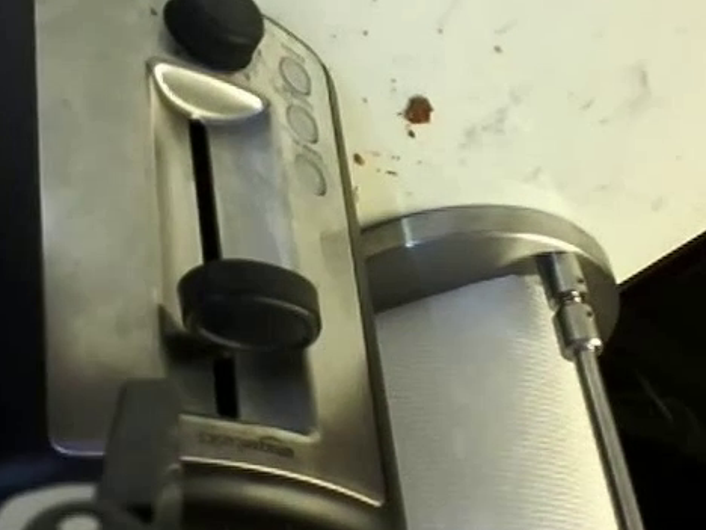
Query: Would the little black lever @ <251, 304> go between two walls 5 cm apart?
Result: yes
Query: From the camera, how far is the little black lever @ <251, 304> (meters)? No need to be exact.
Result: roughly 0.26 m
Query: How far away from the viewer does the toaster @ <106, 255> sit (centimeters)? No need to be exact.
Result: roughly 27 cm
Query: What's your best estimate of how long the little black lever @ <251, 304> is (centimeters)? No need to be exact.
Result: roughly 3 cm
